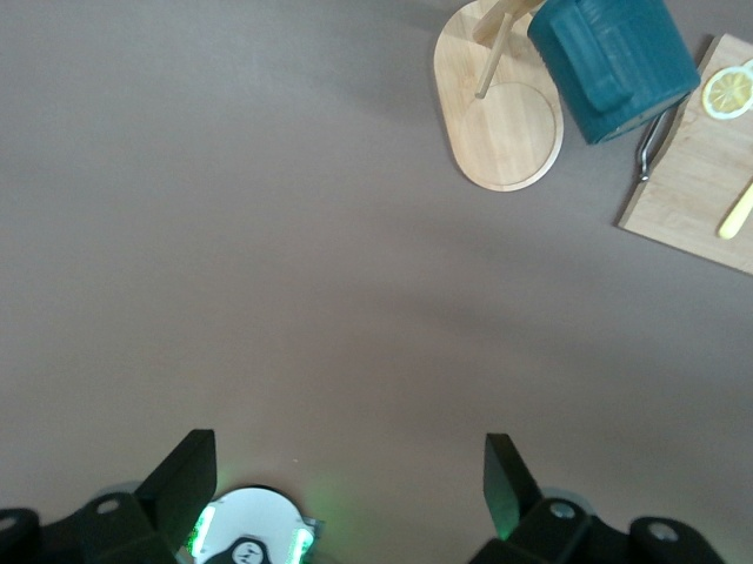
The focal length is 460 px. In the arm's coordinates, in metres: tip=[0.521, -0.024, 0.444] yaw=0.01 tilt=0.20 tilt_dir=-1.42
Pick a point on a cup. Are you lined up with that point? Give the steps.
Cup: pixel (612, 53)
Spot straight below the gripper: (361, 235)
Error right in the picture ≈ 0.164 m
Error up in the picture ≈ 0.162 m
Picture right, in the arm's axes = (cos(yaw), sin(yaw)) = (cos(0.01), sin(0.01)) = (1.000, 0.010)
Picture up, in the arm's axes = (-sin(yaw), cos(yaw)) = (-0.010, 1.000)
Move = error right * picture right + error up * picture up = 0.164 * (1.000, 0.010) + 0.162 * (-0.010, 1.000) = (0.162, 0.164) m
New position = tip + move = (0.521, -0.024) + (0.162, 0.164) = (0.683, 0.140) m
Distance to move = sqrt(0.162^2 + 0.164^2) = 0.231 m
Lined up (within 0.02 m)? 0.231 >= 0.02, so no
